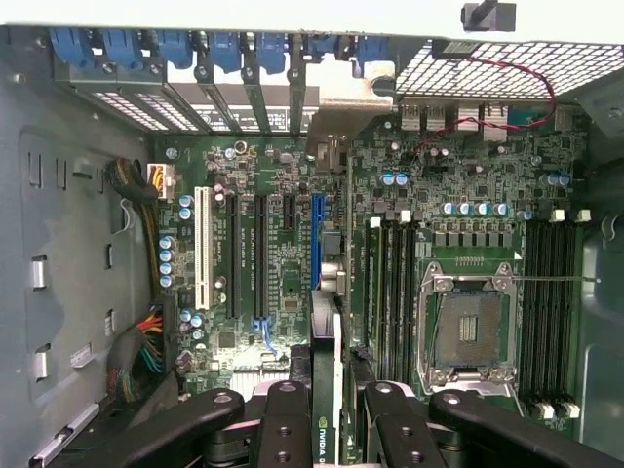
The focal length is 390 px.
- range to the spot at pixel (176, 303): 278 mm
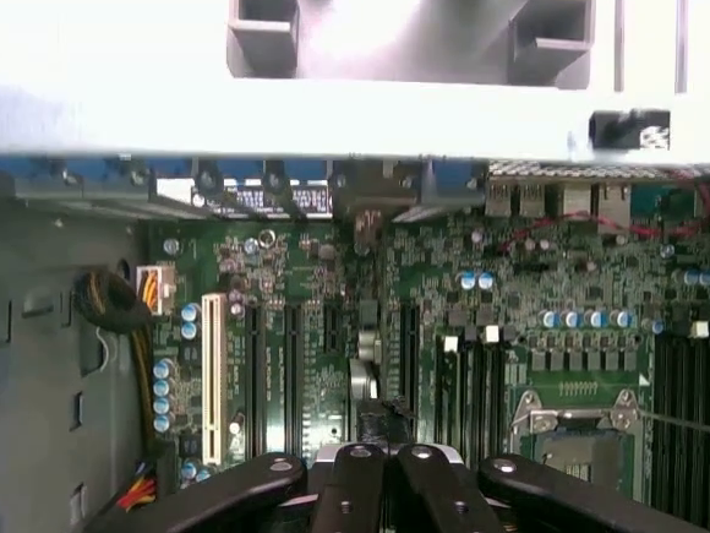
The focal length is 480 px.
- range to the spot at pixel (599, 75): 282 mm
